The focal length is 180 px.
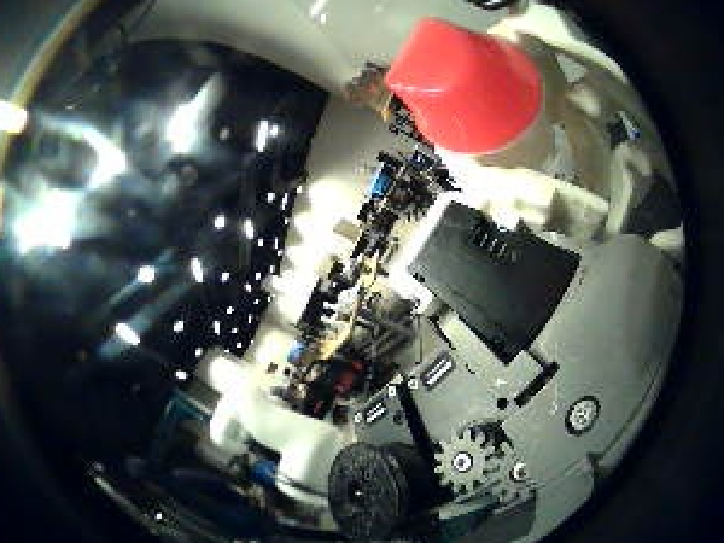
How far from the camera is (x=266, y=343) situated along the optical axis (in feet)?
21.119

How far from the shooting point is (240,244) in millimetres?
4364

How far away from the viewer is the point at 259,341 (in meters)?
6.472

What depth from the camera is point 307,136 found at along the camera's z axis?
14.930ft

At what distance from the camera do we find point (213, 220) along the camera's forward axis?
10.336 ft

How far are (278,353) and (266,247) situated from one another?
3.983 metres

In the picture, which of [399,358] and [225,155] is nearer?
[399,358]

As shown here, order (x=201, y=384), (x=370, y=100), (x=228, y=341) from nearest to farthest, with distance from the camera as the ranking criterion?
1. (x=370, y=100)
2. (x=201, y=384)
3. (x=228, y=341)

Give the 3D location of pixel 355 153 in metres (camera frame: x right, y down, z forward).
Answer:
(-0.134, -3.391, 4.662)

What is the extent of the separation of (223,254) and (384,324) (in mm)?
4345

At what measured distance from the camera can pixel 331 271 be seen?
18.100 feet

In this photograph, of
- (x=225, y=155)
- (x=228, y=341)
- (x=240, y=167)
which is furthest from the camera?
(x=228, y=341)

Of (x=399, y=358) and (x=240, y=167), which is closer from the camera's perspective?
(x=399, y=358)

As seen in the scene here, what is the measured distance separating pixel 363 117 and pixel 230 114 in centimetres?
349.7

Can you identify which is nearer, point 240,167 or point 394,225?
point 240,167

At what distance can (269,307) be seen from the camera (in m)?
7.482

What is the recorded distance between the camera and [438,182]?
2584 millimetres

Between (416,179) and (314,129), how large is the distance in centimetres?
361.1

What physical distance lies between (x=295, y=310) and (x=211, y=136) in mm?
6397

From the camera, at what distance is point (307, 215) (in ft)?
19.779

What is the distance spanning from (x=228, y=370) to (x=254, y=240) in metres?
4.290

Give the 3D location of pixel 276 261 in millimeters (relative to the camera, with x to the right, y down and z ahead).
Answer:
(-3405, -363, 6849)

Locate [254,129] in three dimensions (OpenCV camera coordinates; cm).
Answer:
(-223.0, -300.0, 279.8)
